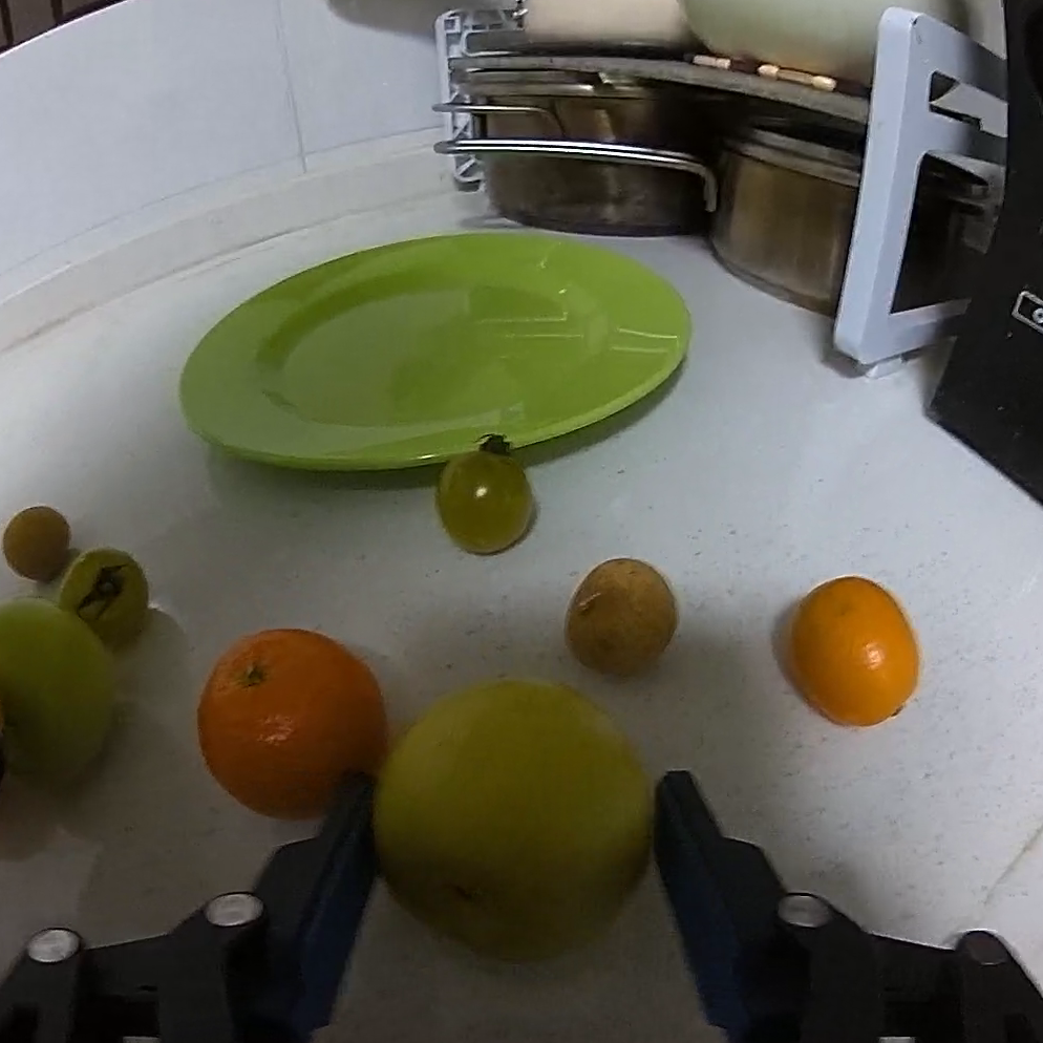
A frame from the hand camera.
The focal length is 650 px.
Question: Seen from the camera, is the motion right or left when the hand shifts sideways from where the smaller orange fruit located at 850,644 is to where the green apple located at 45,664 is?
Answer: Left.

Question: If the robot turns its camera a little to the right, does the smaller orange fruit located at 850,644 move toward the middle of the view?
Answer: Yes.

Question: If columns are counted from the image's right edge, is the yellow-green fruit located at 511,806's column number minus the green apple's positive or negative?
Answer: Negative.

